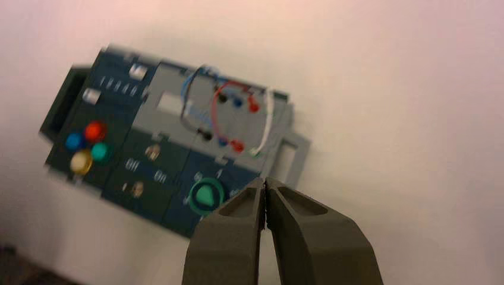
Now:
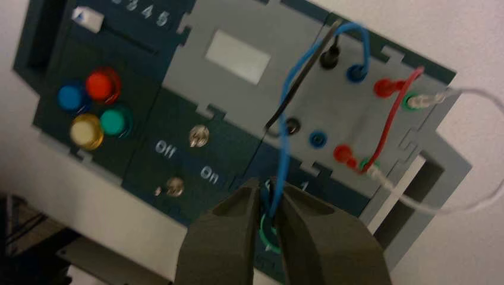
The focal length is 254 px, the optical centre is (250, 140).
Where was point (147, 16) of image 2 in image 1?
[125, 89]
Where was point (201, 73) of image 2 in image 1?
[155, 115]
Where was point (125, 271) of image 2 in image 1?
out of view
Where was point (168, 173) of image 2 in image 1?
[134, 180]
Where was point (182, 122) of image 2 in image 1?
[143, 145]
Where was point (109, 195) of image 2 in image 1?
[90, 230]
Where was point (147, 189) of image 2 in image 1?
[119, 194]
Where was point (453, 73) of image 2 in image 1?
[287, 95]
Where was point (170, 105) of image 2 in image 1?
[136, 136]
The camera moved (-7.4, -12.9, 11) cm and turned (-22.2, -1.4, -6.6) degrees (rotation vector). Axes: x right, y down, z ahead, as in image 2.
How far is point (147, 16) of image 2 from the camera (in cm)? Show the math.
In image 1: (125, 89)
Lens distortion: small
Corrected for the turn = (125, 89) rotated by (22.2, 1.4, 6.6) degrees = (124, -44)
Disparity in y = -44 - 16 = -60 px
Pixels from centre = -44 - 140 = -184 px
Depth = (focal length * move down - pixels from centre * move ahead) / disparity = (254 * (-12.9) - (-184) * 11) / (-60) = (-3276.6 - (-2024)) / (-60) = -1252.6 / (-60) = 20.9 cm
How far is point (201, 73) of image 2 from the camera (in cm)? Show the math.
In image 1: (155, 115)
Lens distortion: small
Corrected for the turn = (155, 115) rotated by (22.2, 1.4, 6.6) degrees = (160, -6)
Disparity in y = -6 - 73 = -79 px
Pixels from centre = -6 - 140 = -146 px
Depth = (focal length * move down - pixels from centre * move ahead) / disparity = (254 * (-12.9) - (-146) * 11) / (-79) = (-3276.6 - (-1606)) / (-79) = -1670.6 / (-79) = 21.1 cm
